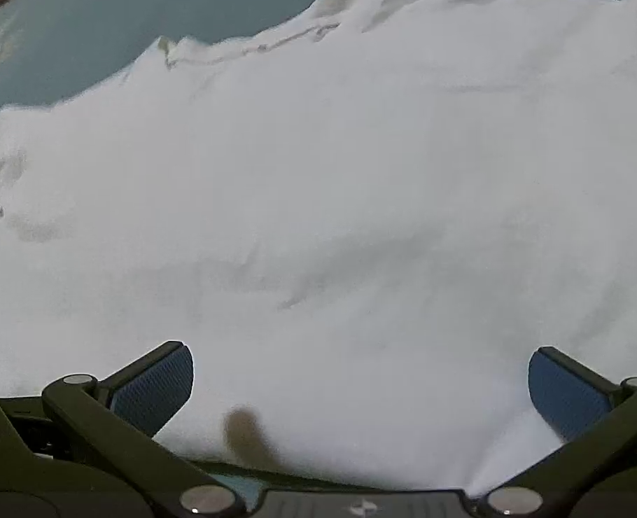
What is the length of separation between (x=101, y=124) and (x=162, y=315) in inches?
8.00

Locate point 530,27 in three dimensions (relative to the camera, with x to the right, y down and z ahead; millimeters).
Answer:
(104, -115, 226)

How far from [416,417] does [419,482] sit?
2.0 centimetres

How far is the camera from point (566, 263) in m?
0.15

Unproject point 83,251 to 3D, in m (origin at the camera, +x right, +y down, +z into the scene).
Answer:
(-0.127, -0.003, 0.263)

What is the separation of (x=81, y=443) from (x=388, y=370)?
103mm

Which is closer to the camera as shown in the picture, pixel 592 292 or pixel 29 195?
pixel 592 292

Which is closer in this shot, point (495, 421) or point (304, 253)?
point (495, 421)

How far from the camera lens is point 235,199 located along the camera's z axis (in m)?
0.23

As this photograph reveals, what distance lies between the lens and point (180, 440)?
17.3 centimetres

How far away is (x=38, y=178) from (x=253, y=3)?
21.7 cm

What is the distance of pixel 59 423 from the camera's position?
0.267ft

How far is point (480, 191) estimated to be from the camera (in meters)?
0.18

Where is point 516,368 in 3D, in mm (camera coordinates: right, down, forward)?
(57, 33, 143)

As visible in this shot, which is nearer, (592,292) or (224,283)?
(592,292)

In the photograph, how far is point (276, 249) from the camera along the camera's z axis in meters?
0.20

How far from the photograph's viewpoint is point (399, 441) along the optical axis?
0.473 feet

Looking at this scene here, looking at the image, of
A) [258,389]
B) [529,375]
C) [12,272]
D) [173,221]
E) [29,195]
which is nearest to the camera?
[529,375]

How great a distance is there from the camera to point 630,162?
16.1cm

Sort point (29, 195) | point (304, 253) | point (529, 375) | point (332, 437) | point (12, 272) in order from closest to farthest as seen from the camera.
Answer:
point (529, 375)
point (332, 437)
point (304, 253)
point (12, 272)
point (29, 195)

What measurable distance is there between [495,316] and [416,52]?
0.517ft

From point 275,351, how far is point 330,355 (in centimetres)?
2.1

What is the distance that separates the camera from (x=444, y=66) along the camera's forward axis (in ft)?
0.77
